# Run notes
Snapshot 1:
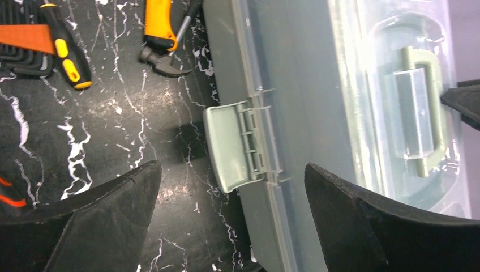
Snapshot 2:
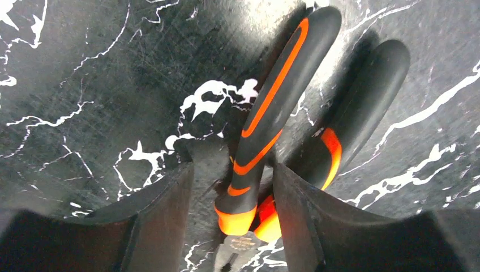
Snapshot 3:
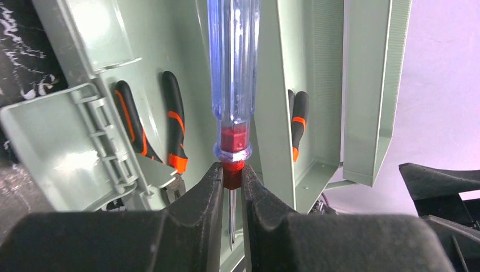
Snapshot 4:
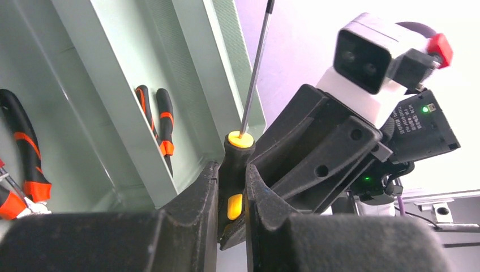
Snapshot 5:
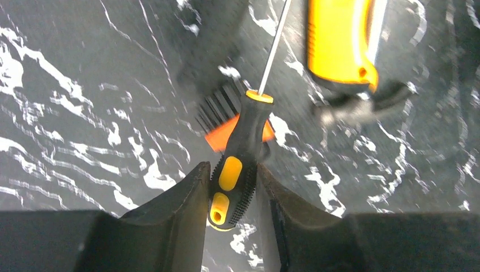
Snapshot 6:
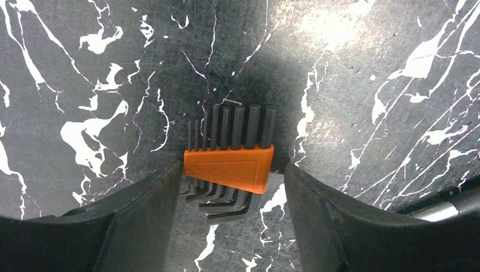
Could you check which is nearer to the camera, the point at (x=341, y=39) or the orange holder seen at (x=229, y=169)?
the point at (x=341, y=39)
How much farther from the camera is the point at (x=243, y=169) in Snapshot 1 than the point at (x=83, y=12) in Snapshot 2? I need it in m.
0.154 m
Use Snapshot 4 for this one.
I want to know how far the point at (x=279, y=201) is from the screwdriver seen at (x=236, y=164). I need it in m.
approximately 0.051 m
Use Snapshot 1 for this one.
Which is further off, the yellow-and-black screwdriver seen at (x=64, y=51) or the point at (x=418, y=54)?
the yellow-and-black screwdriver seen at (x=64, y=51)
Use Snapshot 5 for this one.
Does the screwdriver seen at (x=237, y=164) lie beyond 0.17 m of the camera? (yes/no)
no
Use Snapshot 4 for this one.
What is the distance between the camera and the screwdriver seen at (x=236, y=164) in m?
approximately 0.135 m
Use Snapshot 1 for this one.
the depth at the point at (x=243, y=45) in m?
approximately 0.242 m
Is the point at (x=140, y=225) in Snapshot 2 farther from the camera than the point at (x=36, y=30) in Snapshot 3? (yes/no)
no
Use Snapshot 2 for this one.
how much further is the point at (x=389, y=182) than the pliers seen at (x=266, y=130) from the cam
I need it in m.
approximately 0.054 m
